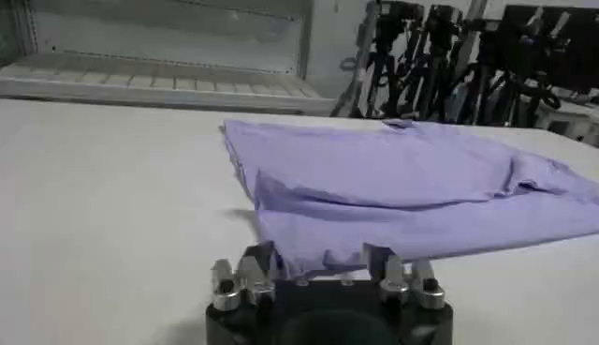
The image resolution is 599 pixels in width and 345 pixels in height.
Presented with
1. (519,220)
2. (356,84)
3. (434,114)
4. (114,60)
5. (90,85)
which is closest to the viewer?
(519,220)

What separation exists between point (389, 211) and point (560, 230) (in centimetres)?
20.0

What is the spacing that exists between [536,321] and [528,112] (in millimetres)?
1520

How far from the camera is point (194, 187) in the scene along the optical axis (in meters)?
0.31

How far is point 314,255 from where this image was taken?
23.7 cm

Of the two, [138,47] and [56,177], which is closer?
[56,177]

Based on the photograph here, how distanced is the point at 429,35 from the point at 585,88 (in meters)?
0.92

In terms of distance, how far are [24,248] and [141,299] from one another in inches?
3.82

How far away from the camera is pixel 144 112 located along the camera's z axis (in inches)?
18.96

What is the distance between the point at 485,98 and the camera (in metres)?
1.38

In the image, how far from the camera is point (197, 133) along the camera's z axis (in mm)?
436

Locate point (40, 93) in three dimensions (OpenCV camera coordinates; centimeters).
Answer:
(-62.1, -19.9, 73.3)

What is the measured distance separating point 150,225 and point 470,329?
24.9 centimetres

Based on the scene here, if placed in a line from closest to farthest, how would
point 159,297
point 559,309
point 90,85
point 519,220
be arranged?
point 159,297 → point 559,309 → point 519,220 → point 90,85

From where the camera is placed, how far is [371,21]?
0.83 m

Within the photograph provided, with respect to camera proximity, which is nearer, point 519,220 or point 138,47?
point 519,220

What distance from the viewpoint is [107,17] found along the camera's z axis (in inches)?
39.40

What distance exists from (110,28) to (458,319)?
1.24 meters

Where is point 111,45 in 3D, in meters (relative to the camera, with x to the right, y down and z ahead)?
(-0.640, -0.444, 1.039)

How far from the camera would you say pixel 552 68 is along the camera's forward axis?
4.567 ft

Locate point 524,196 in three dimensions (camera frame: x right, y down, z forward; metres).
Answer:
(0.300, 0.026, 0.409)

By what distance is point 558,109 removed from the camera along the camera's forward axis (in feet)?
4.70
